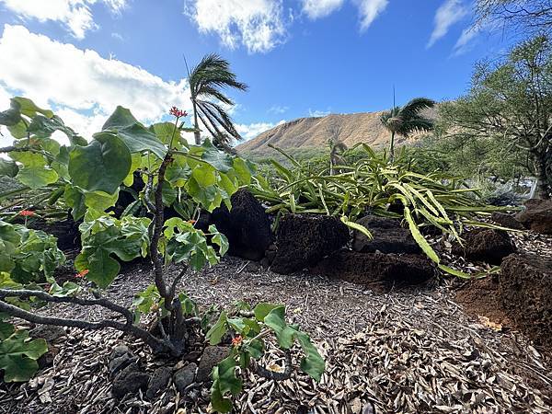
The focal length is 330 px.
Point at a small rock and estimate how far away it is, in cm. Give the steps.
Location: (306, 241)
Endpoints: (270, 265), (342, 224)
Apparent size = sqrt((342 - 270)**2 + (265 - 224)**2) = 83 px
Actual size ~ 56.2 cm
Distance = focal length * actual size / apparent size = 330 * 56.2 / 83 = 223.4 cm
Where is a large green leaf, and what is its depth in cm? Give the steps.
Location: (133, 132)
Endpoints: (110, 116), (164, 155)
Apparent size = sqrt((164 - 110)**2 + (155 - 116)**2) = 67 px
Actual size ~ 16.5 cm
Distance = focal length * actual size / apparent size = 330 * 16.5 / 67 = 81.3 cm
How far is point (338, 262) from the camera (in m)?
2.188
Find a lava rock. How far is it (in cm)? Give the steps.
Location: (376, 268)
Endpoints: (313, 268), (434, 270)
Apparent size = sqrt((434 - 313)**2 + (270 - 268)**2) = 121 px
Actual size ~ 75.6 cm
Distance = focal length * actual size / apparent size = 330 * 75.6 / 121 = 206.2 cm
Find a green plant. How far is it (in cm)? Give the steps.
Location: (376, 196)
Endpoints: (253, 181), (507, 209)
Apparent size = sqrt((507 - 253)**2 + (209 - 181)**2) = 256 px
Actual size ~ 216.5 cm
Distance = focal length * actual size / apparent size = 330 * 216.5 / 256 = 279.1 cm
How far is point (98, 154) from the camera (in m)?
0.765
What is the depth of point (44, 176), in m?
1.028
